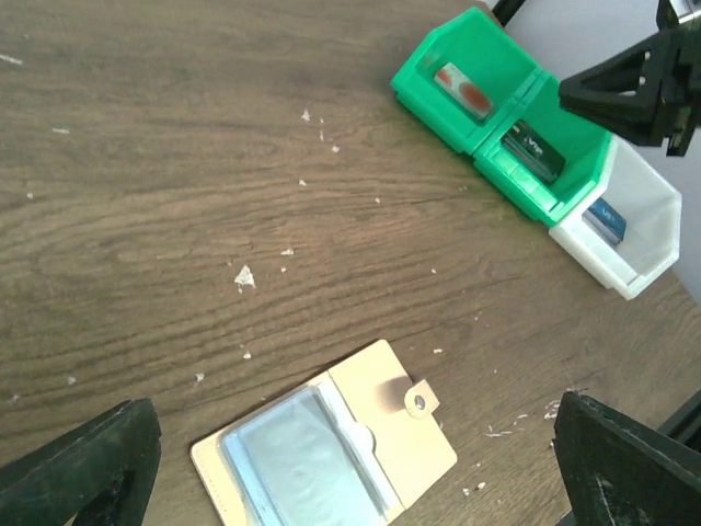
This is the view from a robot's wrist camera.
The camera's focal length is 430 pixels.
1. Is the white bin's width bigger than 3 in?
Yes.
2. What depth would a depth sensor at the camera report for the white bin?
The depth is 22.2 in.
